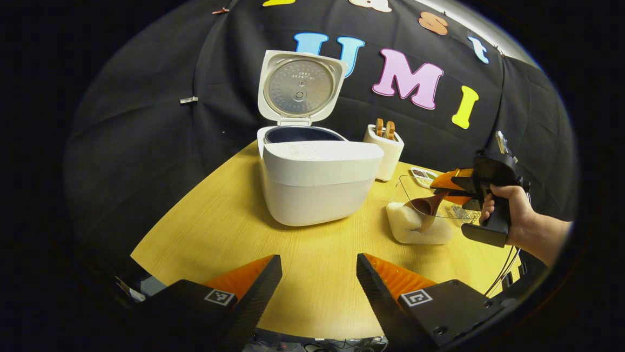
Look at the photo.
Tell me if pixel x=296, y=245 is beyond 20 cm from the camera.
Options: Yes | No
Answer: Yes
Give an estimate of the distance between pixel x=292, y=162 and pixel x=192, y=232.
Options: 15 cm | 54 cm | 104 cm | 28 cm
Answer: 28 cm
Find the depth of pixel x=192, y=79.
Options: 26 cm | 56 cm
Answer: 56 cm
